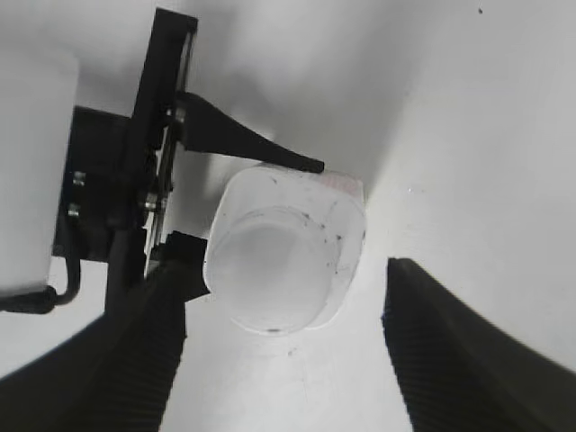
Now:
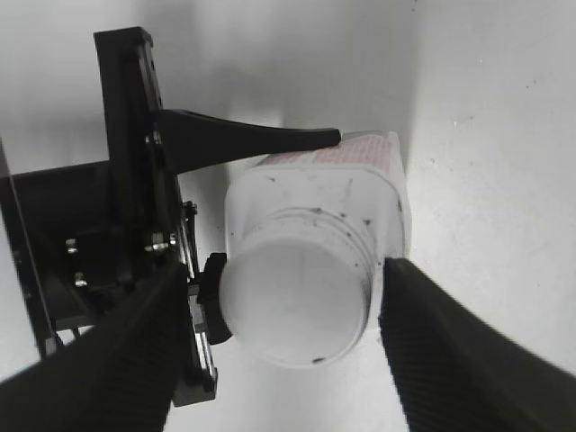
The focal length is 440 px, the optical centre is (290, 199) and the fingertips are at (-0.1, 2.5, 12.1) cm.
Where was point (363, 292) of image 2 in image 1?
[327, 287]
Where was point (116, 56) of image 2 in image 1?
[166, 33]
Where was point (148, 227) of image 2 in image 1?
[144, 186]
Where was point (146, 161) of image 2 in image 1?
[160, 130]
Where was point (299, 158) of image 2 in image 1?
[294, 173]
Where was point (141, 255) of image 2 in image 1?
[132, 208]
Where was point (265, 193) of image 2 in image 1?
[266, 190]
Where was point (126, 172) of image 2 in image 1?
[142, 133]
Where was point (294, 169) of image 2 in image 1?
[294, 179]
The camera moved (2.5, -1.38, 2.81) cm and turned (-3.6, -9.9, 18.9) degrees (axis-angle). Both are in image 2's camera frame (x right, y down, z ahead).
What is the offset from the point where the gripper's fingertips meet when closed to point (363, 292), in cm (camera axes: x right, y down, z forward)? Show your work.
Same point in image 1: (327, 287)
Lens distortion: small
Corrected for the turn = (327, 287) rotated by (3.6, 9.9, -18.9) degrees = (426, 232)
Disparity in x = 426 − 363 = 63 px
Pixels from centre = 426 − 290 = 136 px
Depth = (focal length × move right − pixels from centre × move ahead) ÷ disparity = (440 × 2.5 − 136 × 2.81) ÷ 63 = (1100 − 382.16) ÷ 63 = 717.84 ÷ 63 = 11.4 cm
Right of the camera = (x − centre x) × depth ÷ focal length = (363 − 290) × 11.4 ÷ 440 = 1.9 cm
Down from the camera = (y − centre y) × depth ÷ focal length = (292 − 199) × 11.4 ÷ 440 = 2.4 cm
From the fingertips = (right, down, depth) − fingertips = (1.9, 2.4, 11.4) − (-0.1, 2.5, 12.1) = (2.0, -0.1, -0.7) cm
Is that point where the fingertips would close? yes
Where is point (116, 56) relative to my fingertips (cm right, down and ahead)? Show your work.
Same point in image 1: (166, 33)
Lens distortion: small
Corrected for the turn = (166, 33) rotated by (3.6, 9.9, -18.9) degrees = (192, 45)
Disparity in x = 192 − 116 = 76 px
Pixels from centre = 192 − 290 = -98 px
Depth = (focal length × move right − pixels from centre × move ahead) ÷ disparity = (440 × 2.5 − (-98) × 2.81) ÷ 76 = (1100 − (-275.38)) ÷ 76 = 1375.38 ÷ 76 = 18.1 cm
Right of the camera = (x − centre x) × depth ÷ focal length = (116 − 290) × 18.1 ÷ 440 = -7.2 cm
Down from the camera = (y − centre y) × depth ÷ focal length = (56 − 199) × 18.1 ÷ 440 = -5.9 cm
From the fingertips = (right, down, depth) − fingertips = (-7.2, -5.9, 18.1) − (-0.1, 2.5, 12.1) = (-7.1, -8.4, 6.0) cm
Is that point where the fingertips would close? no
